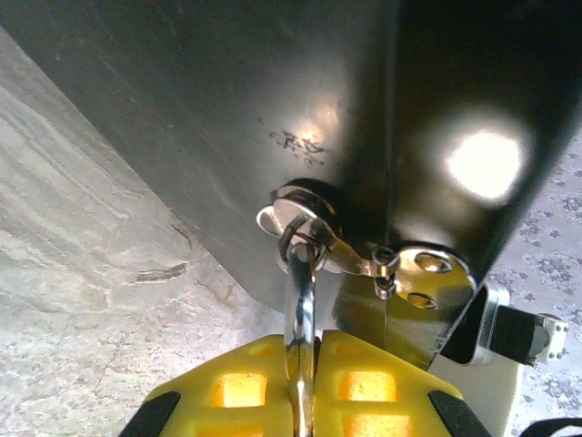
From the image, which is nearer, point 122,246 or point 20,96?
point 20,96

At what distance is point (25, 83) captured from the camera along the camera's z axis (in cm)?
7.9

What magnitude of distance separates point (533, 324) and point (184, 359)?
0.539 feet

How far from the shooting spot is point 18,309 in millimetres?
97

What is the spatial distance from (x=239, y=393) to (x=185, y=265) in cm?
8.6

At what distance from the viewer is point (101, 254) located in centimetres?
11.2

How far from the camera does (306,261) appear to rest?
0.238 ft

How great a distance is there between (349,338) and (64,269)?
0.08m

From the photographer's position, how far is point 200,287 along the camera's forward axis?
0.16 m

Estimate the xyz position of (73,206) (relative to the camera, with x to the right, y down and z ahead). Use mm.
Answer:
(-62, -4, 99)

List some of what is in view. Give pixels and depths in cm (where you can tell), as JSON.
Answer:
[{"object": "staple", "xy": [293, 203]}, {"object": "padlock", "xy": [300, 291], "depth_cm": 6.9}]

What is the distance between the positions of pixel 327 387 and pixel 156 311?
0.10 meters

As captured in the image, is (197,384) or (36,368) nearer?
(197,384)

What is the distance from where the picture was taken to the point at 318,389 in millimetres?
63

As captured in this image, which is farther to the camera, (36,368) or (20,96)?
(36,368)

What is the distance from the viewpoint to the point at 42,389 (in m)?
0.11

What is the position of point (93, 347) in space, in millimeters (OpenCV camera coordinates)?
(-71, 45, 124)

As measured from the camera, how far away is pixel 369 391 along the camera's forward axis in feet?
0.23
